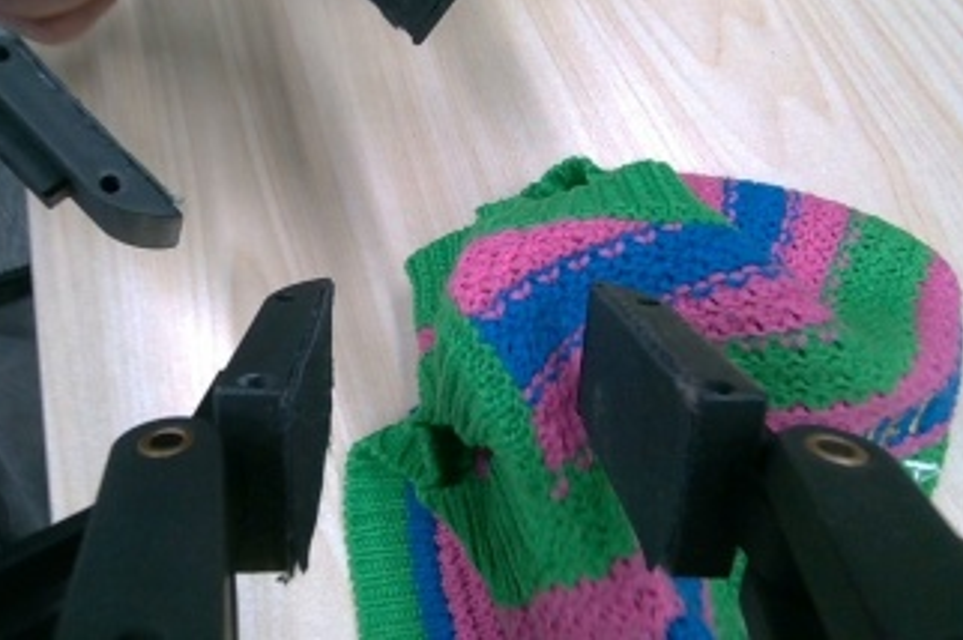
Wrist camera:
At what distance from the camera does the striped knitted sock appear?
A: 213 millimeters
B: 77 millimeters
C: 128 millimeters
C
